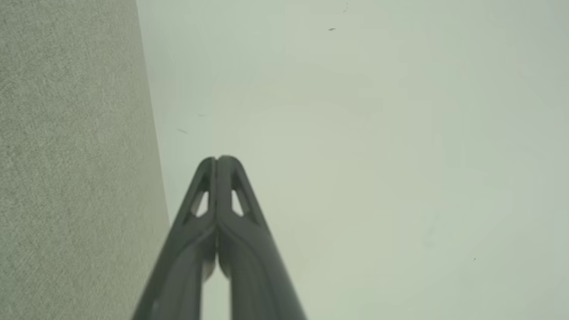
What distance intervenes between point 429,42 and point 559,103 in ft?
0.639

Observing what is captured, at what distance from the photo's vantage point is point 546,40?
1.623 ft

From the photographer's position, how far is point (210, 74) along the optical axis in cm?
47.6

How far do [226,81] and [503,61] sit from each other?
0.340m

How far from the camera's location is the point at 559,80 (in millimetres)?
518

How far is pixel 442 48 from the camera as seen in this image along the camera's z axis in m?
0.486

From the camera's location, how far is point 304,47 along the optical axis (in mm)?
473

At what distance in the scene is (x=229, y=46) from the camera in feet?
1.521

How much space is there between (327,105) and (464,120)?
0.576 ft

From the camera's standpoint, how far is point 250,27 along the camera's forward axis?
457 millimetres

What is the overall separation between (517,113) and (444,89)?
0.105 metres

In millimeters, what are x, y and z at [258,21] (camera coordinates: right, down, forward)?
(-32, -171, 456)

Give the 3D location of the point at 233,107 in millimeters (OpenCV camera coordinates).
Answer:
(-68, -72, 499)

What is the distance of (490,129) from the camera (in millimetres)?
535

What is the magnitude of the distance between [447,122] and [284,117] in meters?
0.210

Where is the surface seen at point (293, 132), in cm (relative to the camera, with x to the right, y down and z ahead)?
(1.1, -3.8, 52.5)

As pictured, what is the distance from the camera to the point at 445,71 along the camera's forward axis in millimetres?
498
